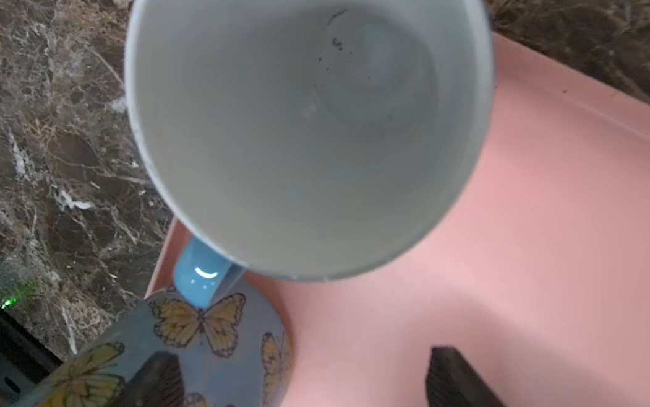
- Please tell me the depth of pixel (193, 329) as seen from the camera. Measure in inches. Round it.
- about 7 in
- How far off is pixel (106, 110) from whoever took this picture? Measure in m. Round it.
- about 0.23 m
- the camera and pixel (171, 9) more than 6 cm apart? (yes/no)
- yes
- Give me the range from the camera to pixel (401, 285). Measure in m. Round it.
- about 0.21 m
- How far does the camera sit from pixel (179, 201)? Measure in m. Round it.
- about 0.10 m
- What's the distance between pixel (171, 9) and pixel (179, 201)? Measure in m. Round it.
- about 0.04 m
